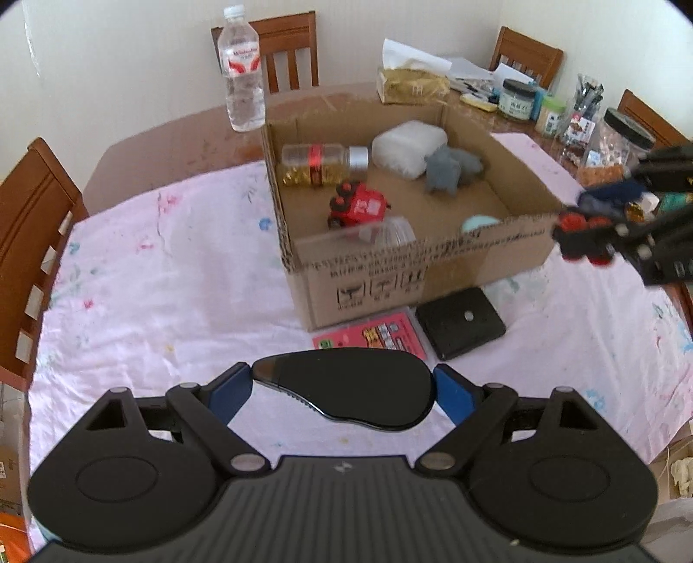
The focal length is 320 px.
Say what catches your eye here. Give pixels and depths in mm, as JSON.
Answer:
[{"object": "pale pink floral cloth", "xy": [151, 282], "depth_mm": 285}, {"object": "brown wooden dining table", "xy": [173, 143], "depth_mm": 476}]

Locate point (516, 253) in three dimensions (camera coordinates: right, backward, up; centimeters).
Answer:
(15.1, -25.1, 3.3)

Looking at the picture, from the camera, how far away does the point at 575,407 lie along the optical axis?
74 mm

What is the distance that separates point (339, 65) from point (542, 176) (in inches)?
43.01

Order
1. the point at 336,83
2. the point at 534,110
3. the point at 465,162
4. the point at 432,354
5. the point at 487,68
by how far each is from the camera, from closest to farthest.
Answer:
the point at 432,354 < the point at 465,162 < the point at 534,110 < the point at 336,83 < the point at 487,68

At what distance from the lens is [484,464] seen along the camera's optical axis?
5.5 cm

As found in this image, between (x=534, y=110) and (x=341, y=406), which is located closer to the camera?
(x=341, y=406)

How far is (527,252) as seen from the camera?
0.835 ft

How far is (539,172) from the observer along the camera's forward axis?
1.331 feet

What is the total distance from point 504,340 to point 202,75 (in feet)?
4.292

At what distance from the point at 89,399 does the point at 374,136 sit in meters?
0.439

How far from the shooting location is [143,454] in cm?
5.4

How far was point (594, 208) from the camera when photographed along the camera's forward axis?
163mm

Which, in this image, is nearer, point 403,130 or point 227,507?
point 227,507

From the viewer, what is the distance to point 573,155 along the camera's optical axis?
447 mm

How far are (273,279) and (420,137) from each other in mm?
234

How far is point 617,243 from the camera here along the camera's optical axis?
0.141 metres

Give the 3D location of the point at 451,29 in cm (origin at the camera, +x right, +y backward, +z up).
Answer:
(50.3, -106.0, 121.1)
